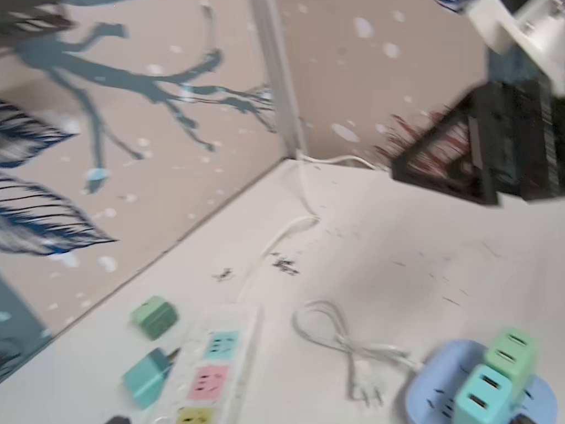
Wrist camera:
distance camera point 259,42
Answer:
~78.3 cm
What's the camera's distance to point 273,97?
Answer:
~83.5 cm
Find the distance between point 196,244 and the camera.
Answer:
~64.6 cm
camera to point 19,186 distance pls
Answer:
~53.0 cm
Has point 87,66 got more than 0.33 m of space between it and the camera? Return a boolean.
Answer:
true
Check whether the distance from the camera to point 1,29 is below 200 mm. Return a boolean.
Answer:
false
